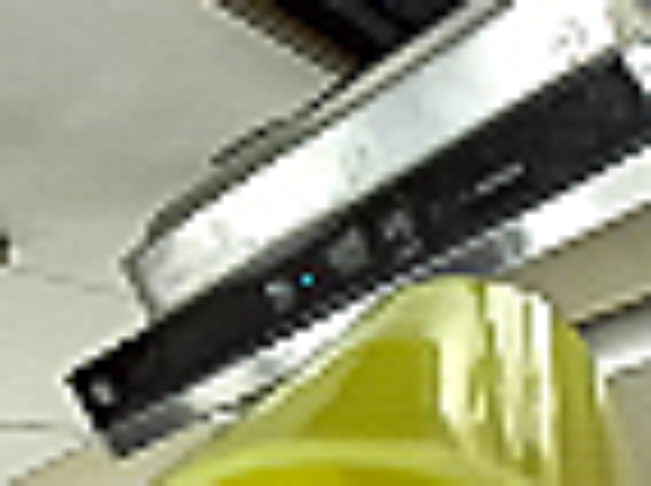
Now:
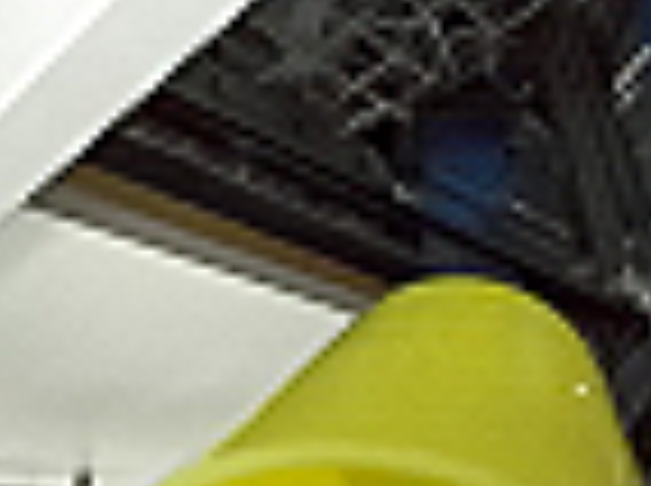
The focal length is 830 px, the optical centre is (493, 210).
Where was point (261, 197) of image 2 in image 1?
out of view
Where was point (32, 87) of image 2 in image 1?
out of view
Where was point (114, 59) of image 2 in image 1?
out of view
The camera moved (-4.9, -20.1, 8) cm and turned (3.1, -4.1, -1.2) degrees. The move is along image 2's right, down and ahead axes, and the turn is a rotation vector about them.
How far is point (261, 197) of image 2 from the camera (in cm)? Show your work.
In image 1: out of view, so can't triangulate
Estimated depth ≈ 55.9 cm
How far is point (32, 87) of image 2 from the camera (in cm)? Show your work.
In image 1: out of view, so can't triangulate
Estimated depth ≈ 32.3 cm
